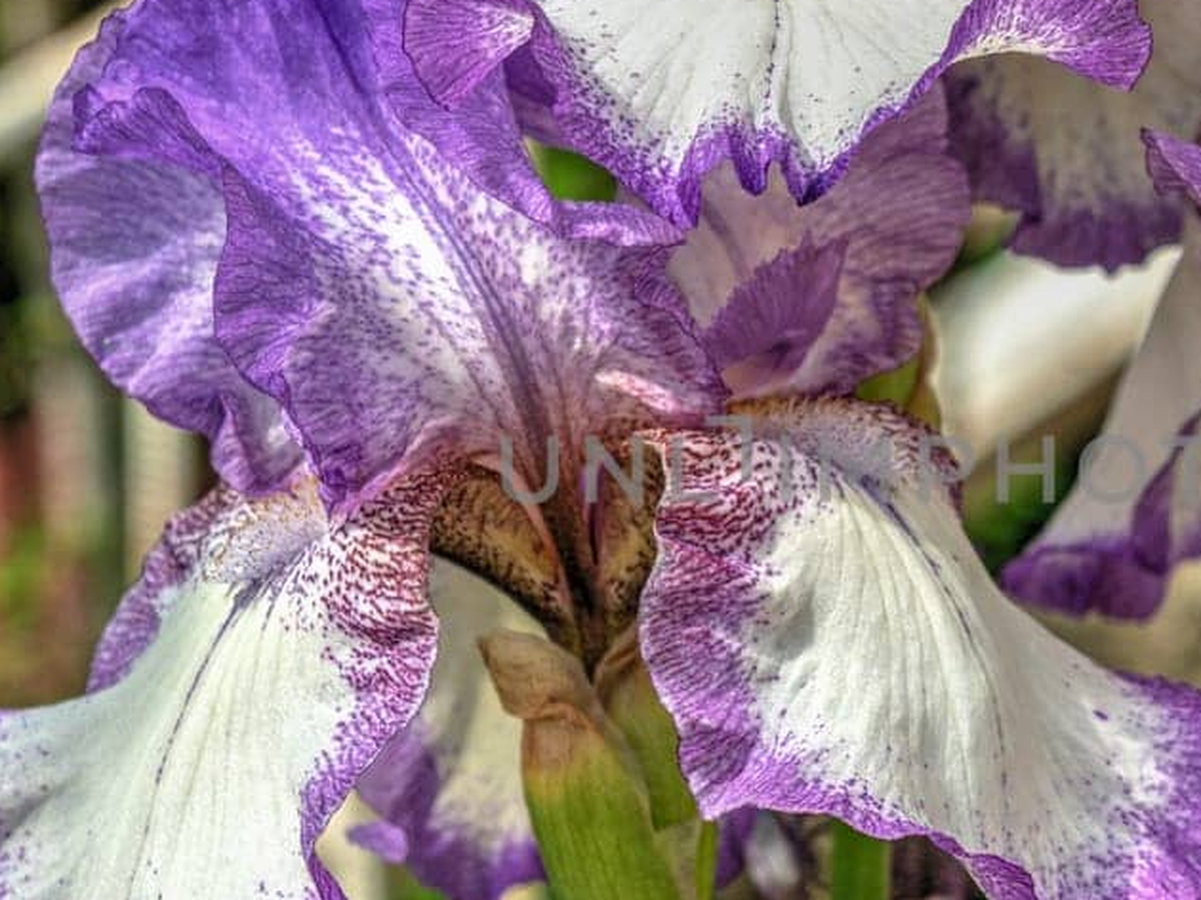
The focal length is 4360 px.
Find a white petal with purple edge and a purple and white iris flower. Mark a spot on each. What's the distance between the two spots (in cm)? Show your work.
White petal with purple edge: pixel (752, 12), depth ≈ 48.8 cm
Purple and white iris flower: pixel (475, 510), depth ≈ 51.2 cm
Offset across the image ≈ 6.5 cm
Depth offset = 51.2 - 48.8 = 2.4 cm
Distance = √(offset across the image² + depth offset²) = √(6.5² + 2.4²) = 6.9 cm
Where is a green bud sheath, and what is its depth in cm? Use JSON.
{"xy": [599, 826], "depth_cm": 50.2}
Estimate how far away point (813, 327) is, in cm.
51.1
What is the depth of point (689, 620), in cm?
47.4
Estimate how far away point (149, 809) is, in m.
0.491
